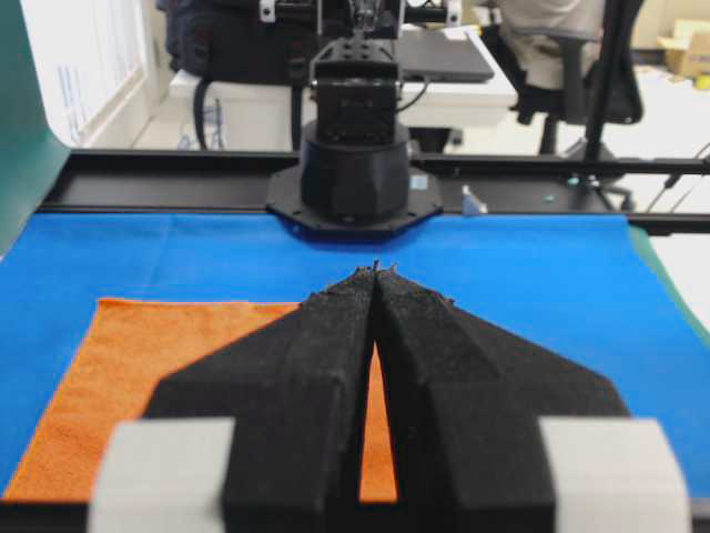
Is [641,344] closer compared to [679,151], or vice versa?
[641,344]

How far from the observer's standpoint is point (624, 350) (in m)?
0.613

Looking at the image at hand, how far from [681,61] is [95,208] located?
443.0 centimetres

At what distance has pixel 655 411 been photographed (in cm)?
54.6

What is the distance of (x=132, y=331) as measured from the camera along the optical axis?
0.623 metres

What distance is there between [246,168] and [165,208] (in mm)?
138

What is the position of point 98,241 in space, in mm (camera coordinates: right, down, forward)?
(-264, -22, 763)

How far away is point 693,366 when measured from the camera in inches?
23.32

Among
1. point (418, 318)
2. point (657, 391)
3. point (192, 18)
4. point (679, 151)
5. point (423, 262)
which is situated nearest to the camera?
point (418, 318)

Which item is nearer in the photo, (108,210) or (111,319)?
(111,319)

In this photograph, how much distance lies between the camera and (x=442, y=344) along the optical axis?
0.098m

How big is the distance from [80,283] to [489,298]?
400 mm

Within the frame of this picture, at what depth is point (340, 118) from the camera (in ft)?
2.320

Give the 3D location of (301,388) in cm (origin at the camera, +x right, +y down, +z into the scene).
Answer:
(-0.5, 1.4, 8.0)

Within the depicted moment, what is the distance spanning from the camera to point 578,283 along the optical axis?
703 mm

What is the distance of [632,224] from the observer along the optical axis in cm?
81.1

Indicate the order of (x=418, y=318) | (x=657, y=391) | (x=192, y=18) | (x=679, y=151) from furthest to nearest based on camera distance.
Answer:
(x=679, y=151) > (x=192, y=18) > (x=657, y=391) > (x=418, y=318)

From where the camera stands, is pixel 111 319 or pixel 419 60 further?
pixel 419 60

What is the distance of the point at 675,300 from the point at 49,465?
567 millimetres

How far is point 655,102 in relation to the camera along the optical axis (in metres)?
3.860

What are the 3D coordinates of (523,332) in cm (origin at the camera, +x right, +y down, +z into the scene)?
(16.2, 6.3, 63.3)

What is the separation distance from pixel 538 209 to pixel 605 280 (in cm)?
16.4

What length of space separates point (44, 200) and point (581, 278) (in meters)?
0.621
